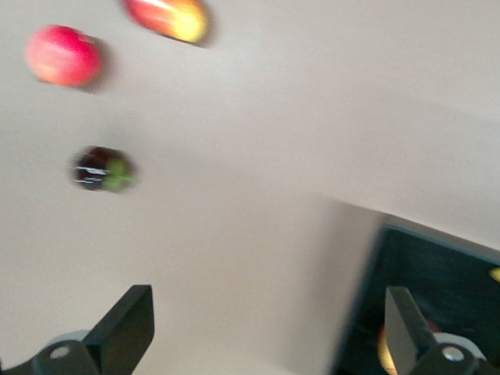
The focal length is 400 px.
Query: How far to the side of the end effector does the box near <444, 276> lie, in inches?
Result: Maybe 7.9 in to the right.
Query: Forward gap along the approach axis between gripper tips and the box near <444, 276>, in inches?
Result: Approximately 12.9 in.
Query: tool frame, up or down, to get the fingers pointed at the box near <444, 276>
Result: You'd move down.
